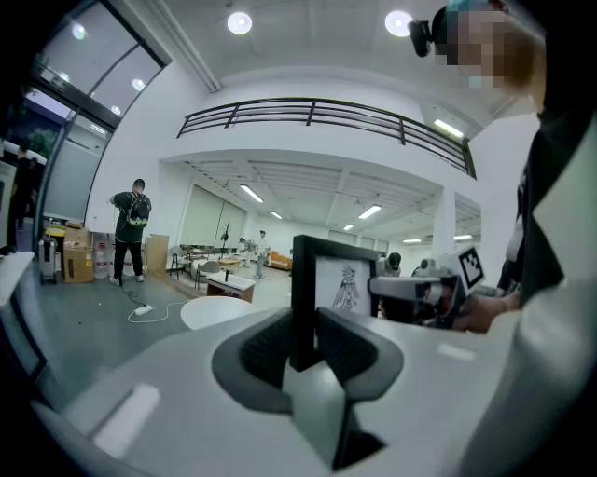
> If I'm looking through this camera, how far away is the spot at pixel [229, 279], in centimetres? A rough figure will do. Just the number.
187
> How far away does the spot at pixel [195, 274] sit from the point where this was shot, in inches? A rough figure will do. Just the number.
121
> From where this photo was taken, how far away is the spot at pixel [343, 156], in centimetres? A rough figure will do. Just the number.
160
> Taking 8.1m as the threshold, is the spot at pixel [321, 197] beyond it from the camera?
no
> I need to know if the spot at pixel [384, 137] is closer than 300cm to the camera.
yes
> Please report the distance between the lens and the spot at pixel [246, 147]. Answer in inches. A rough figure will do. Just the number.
69
